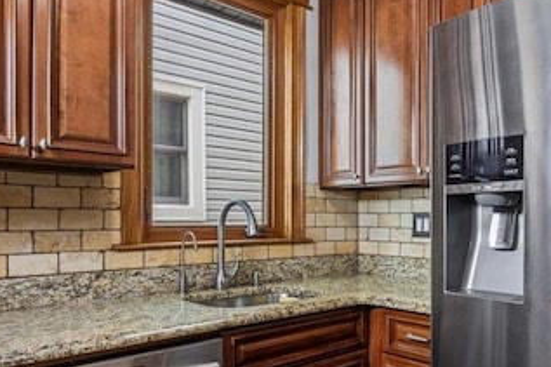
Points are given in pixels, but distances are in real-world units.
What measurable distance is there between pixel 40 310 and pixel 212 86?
4.10 ft

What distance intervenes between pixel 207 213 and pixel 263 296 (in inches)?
18.8

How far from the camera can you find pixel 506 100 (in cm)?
140

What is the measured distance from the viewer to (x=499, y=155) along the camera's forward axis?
1.42 meters

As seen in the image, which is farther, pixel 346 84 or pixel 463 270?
pixel 346 84

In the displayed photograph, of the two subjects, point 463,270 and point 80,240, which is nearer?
point 463,270

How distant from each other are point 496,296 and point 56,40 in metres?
1.49

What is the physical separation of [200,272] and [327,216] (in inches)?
31.4

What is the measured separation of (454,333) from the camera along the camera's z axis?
4.98ft

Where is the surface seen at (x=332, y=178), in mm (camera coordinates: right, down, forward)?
(301, -23, 2784)

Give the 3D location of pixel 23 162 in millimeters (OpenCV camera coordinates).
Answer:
(-763, -59, 1808)

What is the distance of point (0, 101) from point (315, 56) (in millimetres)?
1640

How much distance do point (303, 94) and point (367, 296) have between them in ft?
3.83

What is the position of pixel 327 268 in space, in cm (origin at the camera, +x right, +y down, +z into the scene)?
(29, 45, 288)

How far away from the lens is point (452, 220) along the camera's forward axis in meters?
1.59

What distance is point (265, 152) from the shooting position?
2829 mm

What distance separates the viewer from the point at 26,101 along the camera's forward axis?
1.71 meters

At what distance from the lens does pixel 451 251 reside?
158cm

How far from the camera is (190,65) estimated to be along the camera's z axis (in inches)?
102

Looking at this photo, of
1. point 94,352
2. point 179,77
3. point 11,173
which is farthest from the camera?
point 179,77

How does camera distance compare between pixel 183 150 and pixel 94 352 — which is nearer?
pixel 94 352

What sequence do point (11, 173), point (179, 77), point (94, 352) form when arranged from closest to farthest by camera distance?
point (94, 352), point (11, 173), point (179, 77)

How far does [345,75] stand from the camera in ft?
9.02
